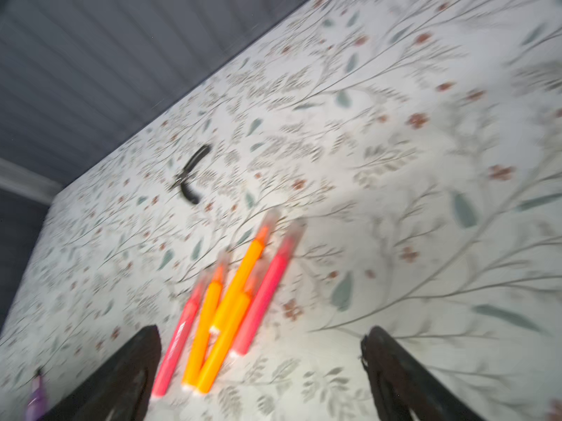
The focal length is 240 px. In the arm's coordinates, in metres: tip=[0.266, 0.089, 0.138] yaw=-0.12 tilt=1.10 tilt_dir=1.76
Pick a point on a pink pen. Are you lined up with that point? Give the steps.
Pink pen: at (243, 341)
Spot straight below the gripper: (343, 348)
Error right in the picture ≈ -0.089 m
Error up in the picture ≈ 0.007 m
Picture right, in the arm's axes = (cos(yaw), sin(yaw)) = (cos(-0.12), sin(-0.12)) = (0.993, -0.120)
Picture up, in the arm's axes = (-sin(yaw), cos(yaw)) = (0.120, 0.993)
Move = error right · picture right + error up · picture up = -0.089 · (0.993, -0.120) + 0.007 · (0.120, 0.993) = (-0.088, 0.018) m
New position = tip + move = (0.266, 0.089) + (-0.088, 0.018) = (0.178, 0.107) m
Distance to move = √((-0.088)² + 0.018²) = 0.090 m
Lined up (within 0.02 m)? 0.090 ≥ 0.02, so no
